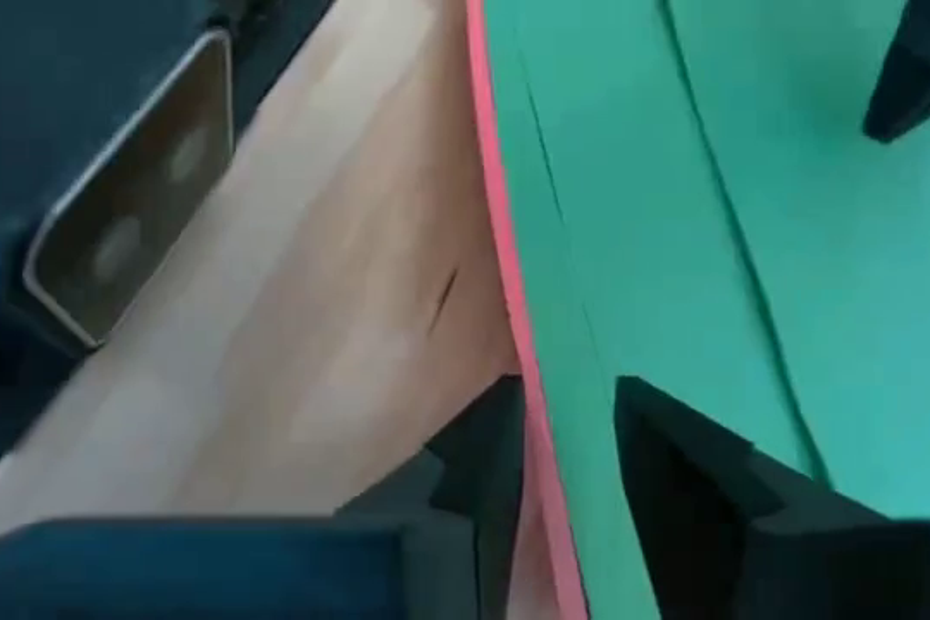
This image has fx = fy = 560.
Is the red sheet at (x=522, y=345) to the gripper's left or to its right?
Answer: left
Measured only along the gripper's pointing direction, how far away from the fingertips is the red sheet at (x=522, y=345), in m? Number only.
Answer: 0.04
